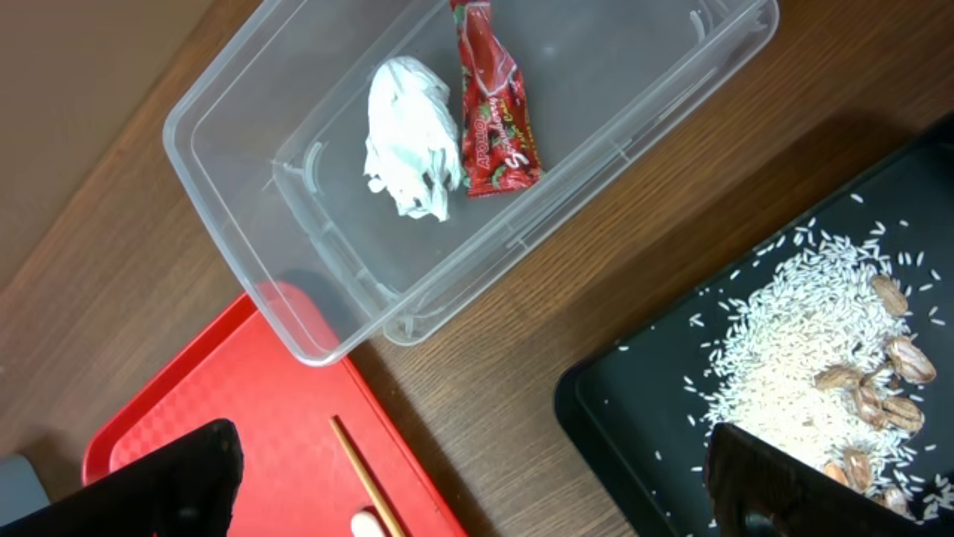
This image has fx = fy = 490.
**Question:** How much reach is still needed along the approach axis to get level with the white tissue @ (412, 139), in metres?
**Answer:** ~0.254 metres

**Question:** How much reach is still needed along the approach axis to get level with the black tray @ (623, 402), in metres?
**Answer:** ~0.171 metres

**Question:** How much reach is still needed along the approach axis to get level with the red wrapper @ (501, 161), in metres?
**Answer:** ~0.239 metres

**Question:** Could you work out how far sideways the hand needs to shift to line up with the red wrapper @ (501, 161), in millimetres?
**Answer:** right: 17 millimetres

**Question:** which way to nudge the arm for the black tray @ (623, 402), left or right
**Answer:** right

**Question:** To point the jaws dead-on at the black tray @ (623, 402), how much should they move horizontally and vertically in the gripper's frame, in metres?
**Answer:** right: 0.095 metres and down: 0.133 metres

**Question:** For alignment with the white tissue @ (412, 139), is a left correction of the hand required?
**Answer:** yes

